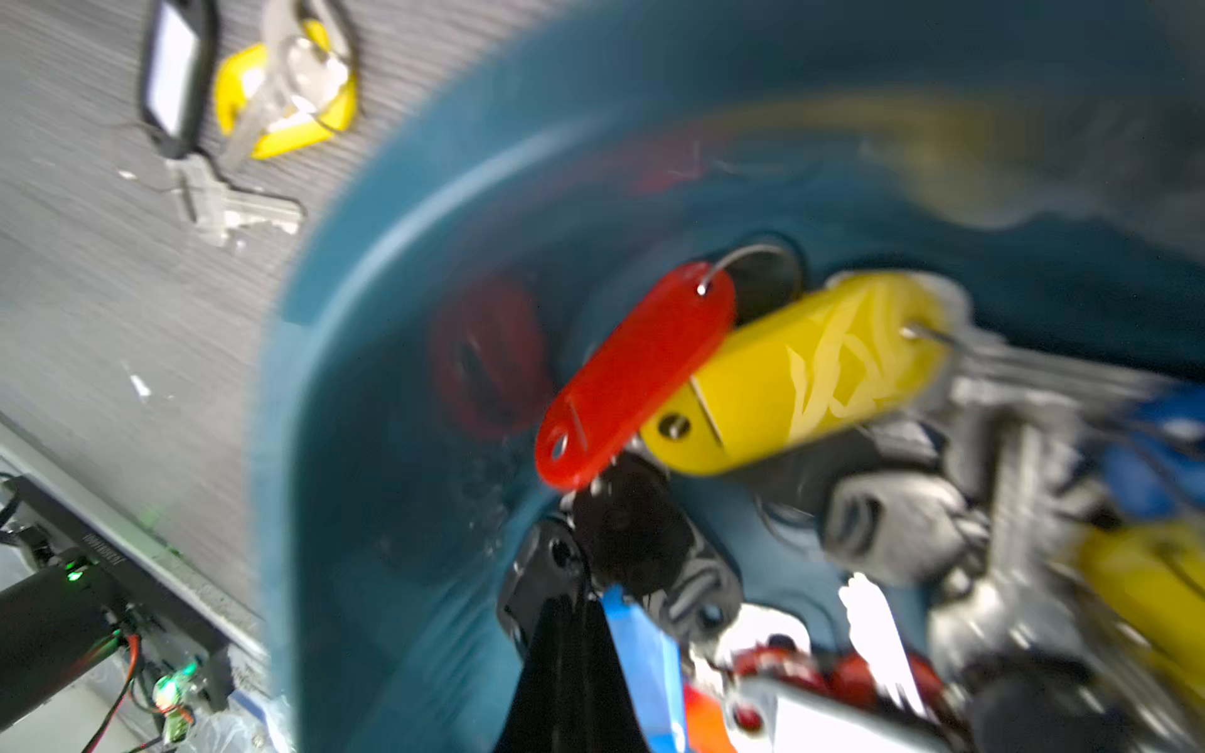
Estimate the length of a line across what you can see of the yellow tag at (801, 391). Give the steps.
Physical size ≈ 2.1 cm
Endpoints: (767, 316), (821, 436)
Size in the image = sqrt((821 - 767)^2 + (436 - 316)^2) = 132 px
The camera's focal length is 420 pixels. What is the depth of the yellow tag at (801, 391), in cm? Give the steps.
Distance from the camera = focal length * physical size / size in the image = 420 * 2.1 / 132 = 6.7 cm
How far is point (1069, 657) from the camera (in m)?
0.07
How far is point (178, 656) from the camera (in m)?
0.26
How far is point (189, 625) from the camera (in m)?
0.25
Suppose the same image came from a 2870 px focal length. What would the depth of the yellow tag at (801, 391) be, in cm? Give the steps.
Distance from the camera = focal length * physical size / size in the image = 2870 * 2.1 / 132 = 45.7 cm
